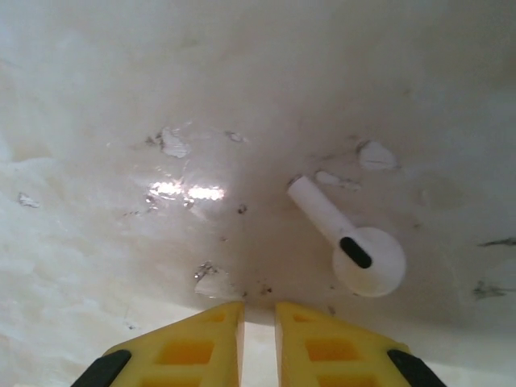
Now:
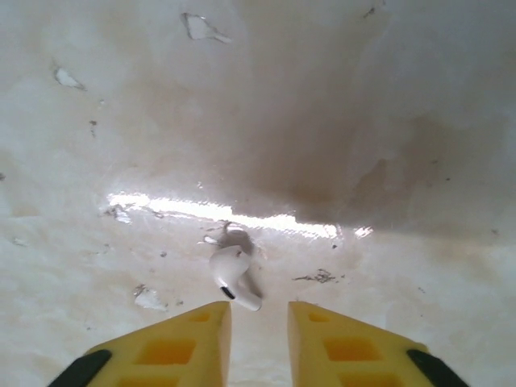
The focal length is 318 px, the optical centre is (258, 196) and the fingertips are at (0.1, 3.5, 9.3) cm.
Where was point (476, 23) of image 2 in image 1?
out of view
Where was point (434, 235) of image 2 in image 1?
out of view
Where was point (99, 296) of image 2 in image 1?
[144, 280]
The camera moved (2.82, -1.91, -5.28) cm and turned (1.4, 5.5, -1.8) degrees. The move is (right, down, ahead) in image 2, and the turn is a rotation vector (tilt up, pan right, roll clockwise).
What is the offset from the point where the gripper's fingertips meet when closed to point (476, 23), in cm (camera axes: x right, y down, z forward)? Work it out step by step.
Same point in image 1: out of view, so can't triangulate
Depth by eye: about 8.9 cm
Right of the camera = (x - centre x) * depth / focal length = (476 - 258) * 8.9 / 318 = 6.1 cm
Down from the camera = (y - centre y) * depth / focal length = (23 - 196) * 8.9 / 318 = -4.8 cm
Offset = (right, down, depth) - fingertips = (6.1, -4.8, 8.9) - (0.1, 3.5, 9.3) = (6.0, -8.3, -0.4) cm
Would the fingertips close on that exact spot? no
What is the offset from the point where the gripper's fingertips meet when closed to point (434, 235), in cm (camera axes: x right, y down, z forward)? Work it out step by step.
Same point in image 1: out of view, so can't triangulate
Depth by eye: about 11.5 cm
Right of the camera = (x - centre x) * depth / focal length = (434 - 258) * 11.5 / 318 = 6.4 cm
Down from the camera = (y - centre y) * depth / focal length = (235 - 196) * 11.5 / 318 = 1.4 cm
Offset = (right, down, depth) - fingertips = (6.4, 1.4, 11.5) - (0.1, 3.5, 9.3) = (6.3, -2.1, 2.2) cm
Would the fingertips close on that exact spot? no
